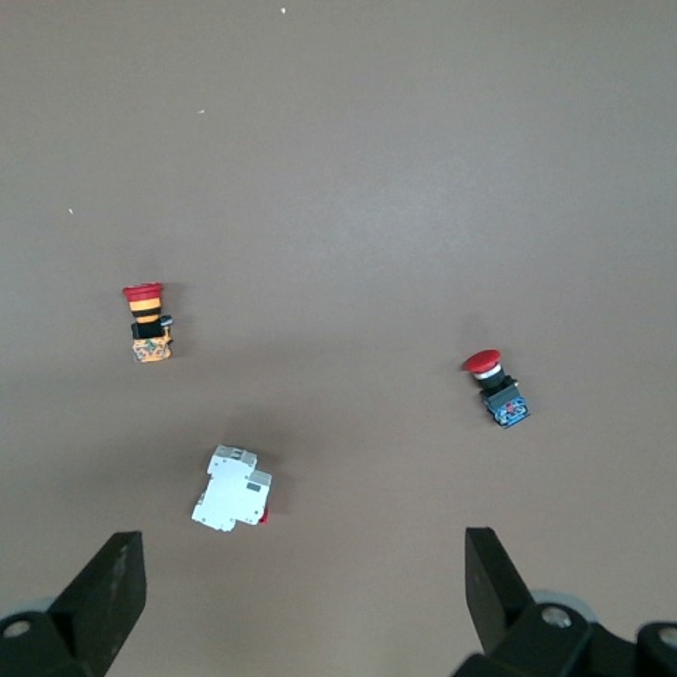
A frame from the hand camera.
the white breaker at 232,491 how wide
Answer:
The white breaker at 232,491 is roughly 6.3cm across.
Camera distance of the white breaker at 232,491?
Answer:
The z-distance from the camera to the white breaker at 232,491 is 55.8cm.
